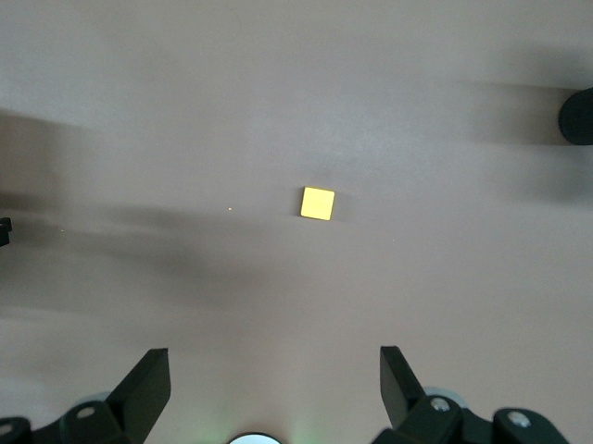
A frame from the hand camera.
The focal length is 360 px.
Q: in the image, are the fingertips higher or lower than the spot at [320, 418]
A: higher
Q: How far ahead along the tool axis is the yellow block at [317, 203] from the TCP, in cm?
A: roughly 44.6 cm
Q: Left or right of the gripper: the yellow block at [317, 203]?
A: right
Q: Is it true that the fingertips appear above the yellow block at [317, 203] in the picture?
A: no
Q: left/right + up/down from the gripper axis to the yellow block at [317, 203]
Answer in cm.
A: right 4.6 cm / up 4.3 cm
